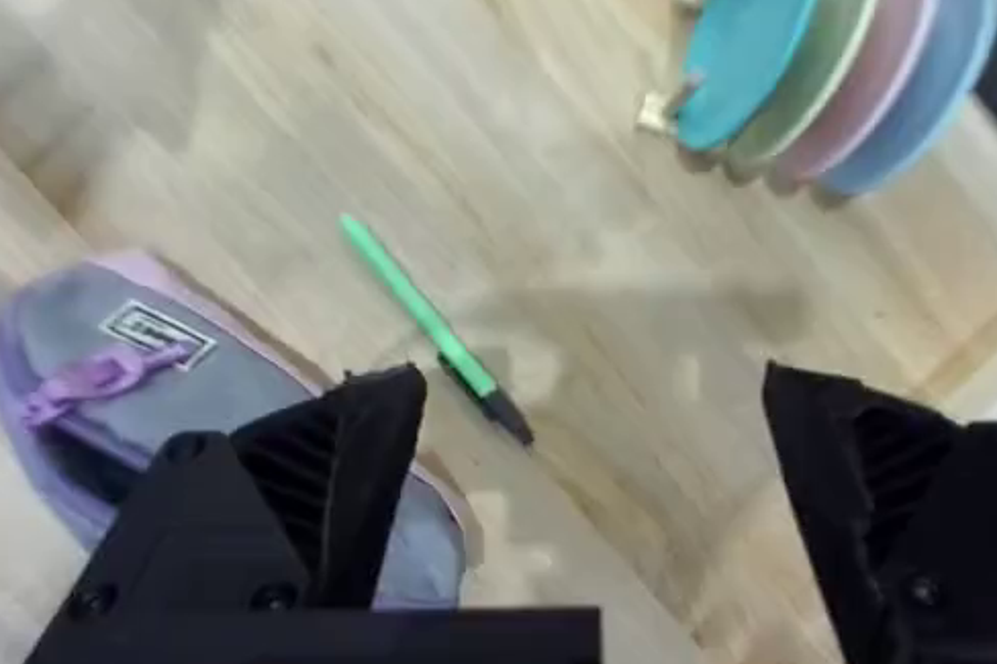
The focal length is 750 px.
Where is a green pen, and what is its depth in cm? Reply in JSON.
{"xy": [460, 362], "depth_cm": 37.2}
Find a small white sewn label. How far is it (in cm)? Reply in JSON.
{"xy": [137, 323], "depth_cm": 30.6}
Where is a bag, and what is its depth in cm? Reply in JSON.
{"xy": [127, 364], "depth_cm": 28.1}
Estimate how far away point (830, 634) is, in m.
0.404
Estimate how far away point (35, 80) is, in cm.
35.5
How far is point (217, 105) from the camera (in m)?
0.365
